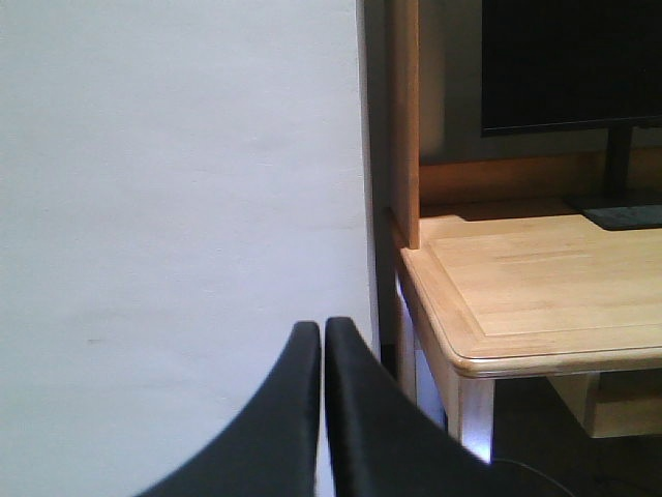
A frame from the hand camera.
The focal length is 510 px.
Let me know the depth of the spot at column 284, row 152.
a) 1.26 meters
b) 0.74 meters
b
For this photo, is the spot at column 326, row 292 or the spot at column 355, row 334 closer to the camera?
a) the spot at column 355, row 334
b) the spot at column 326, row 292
a
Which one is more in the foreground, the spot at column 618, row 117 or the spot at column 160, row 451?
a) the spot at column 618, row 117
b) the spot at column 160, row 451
a
